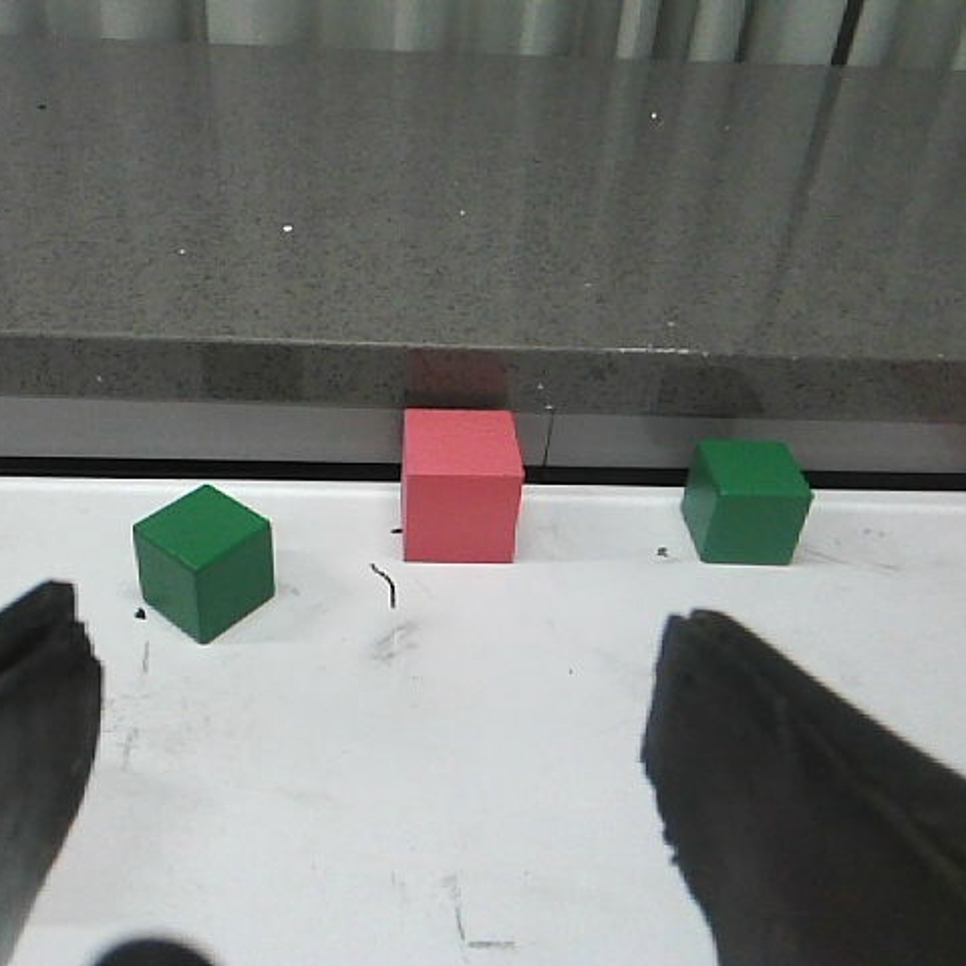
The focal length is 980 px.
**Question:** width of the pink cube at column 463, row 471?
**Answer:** About 59 mm, judging by the image.

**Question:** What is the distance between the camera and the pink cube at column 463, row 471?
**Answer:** The depth is 497 mm.

